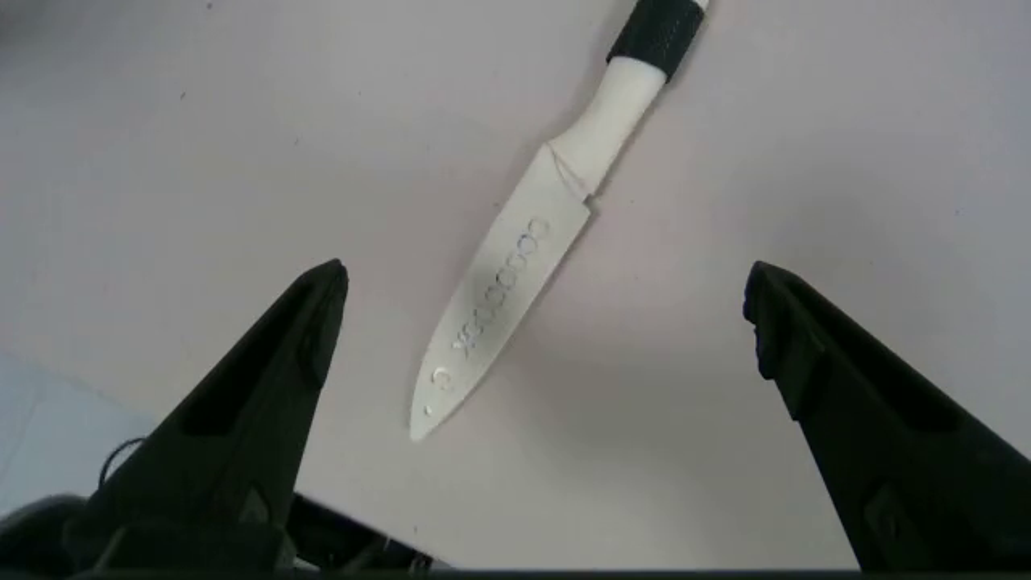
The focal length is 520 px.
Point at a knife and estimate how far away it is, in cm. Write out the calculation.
Pixel: (542, 218)
Opposite edges: (514, 192), (579, 232)
Apparent size = sqrt((579 - 514)^2 + (232 - 192)^2) = 76 px
True size: about 2.5 cm
Distance = focal length * true size / apparent size = 520 * 2.5 / 76 = 17.1 cm
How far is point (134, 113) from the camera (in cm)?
18.7
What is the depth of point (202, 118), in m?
0.185
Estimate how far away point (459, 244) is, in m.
0.181
